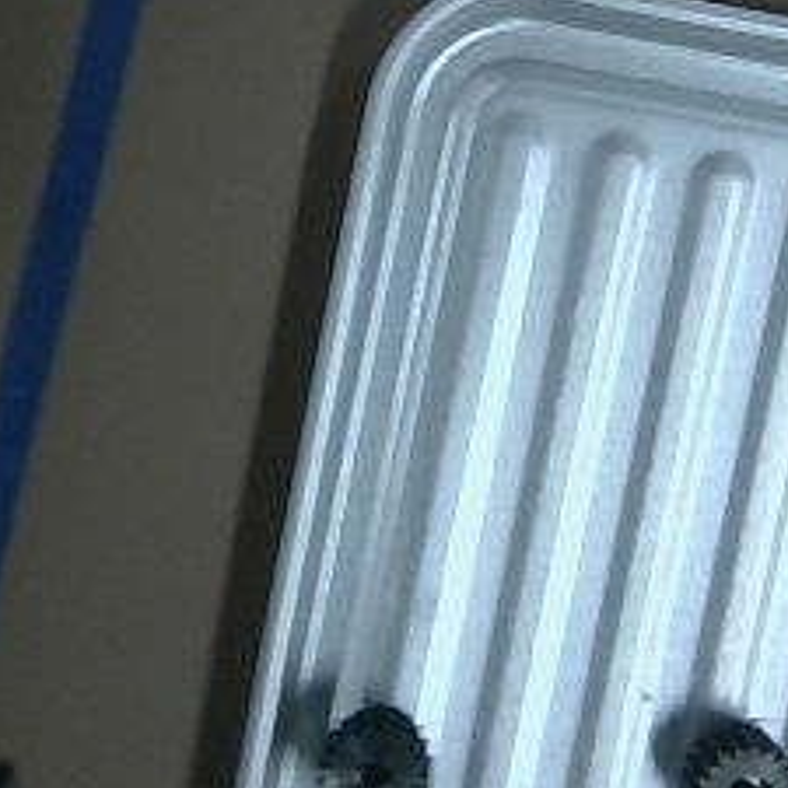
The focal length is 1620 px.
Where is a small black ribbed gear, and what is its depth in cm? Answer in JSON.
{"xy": [372, 765], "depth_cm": 30.5}
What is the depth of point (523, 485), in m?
0.309
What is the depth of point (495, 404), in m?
0.308
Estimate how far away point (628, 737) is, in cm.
31.4
